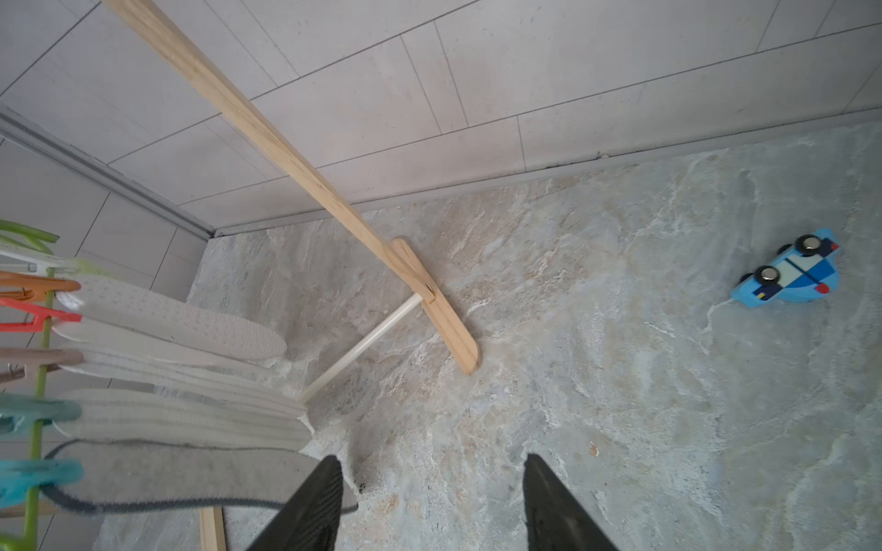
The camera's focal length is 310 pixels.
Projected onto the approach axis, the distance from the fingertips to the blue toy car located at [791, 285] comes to 17.8cm.
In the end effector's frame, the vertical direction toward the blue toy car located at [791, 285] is down.
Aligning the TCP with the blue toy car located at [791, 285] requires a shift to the right.
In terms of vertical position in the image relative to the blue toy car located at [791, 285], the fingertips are further down.
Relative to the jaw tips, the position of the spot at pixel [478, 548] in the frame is lower.
